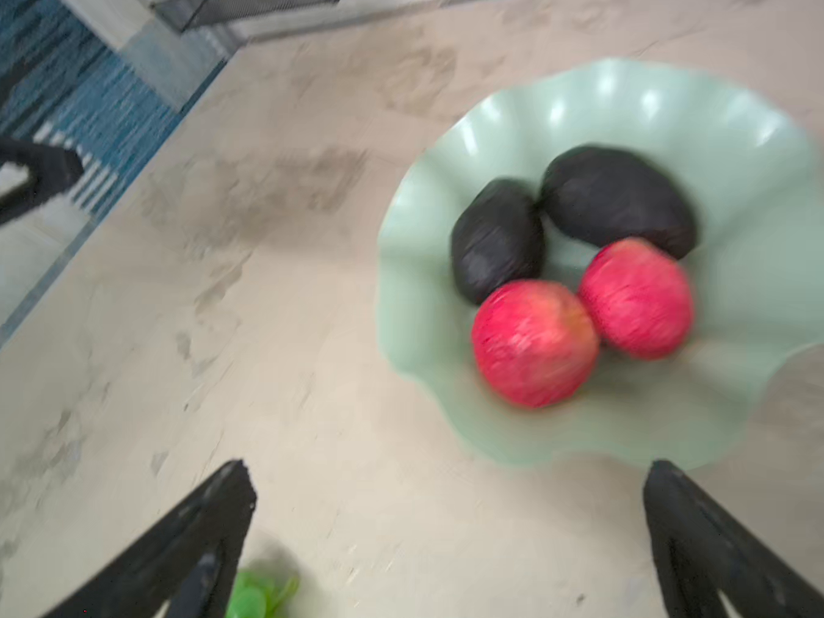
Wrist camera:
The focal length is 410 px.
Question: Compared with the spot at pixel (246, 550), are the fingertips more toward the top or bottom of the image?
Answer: The fingertips are closer to the top edge than the spot at pixel (246, 550).

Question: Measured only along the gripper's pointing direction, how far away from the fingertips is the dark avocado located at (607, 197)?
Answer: Roughly 15.6 cm ahead of the tips.

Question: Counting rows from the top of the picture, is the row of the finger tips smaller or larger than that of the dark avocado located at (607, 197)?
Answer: The row number is larger for the finger tips.

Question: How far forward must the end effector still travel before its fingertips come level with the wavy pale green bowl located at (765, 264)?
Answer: Around 9.4 cm forward.

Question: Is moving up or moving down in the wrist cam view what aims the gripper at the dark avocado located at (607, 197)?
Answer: Up, as the camera sees it.

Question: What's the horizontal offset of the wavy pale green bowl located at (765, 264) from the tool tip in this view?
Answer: 13.9 cm right, roughly.

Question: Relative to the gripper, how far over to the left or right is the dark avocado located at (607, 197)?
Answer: Around 9.1 cm right.

